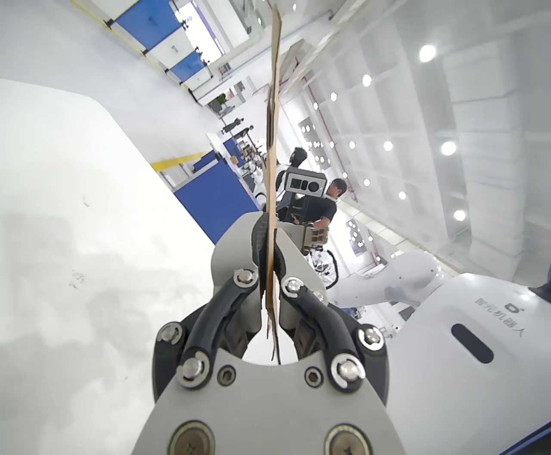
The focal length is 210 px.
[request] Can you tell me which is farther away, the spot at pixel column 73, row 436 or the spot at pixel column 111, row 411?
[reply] the spot at pixel column 111, row 411
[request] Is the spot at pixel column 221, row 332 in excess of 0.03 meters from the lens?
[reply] yes
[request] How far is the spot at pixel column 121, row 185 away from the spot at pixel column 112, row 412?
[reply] approx. 0.389 meters
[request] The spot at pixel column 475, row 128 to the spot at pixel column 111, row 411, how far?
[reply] approx. 6.760 meters
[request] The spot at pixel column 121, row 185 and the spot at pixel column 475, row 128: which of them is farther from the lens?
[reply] the spot at pixel column 475, row 128
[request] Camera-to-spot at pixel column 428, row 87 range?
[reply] approx. 4.534 meters
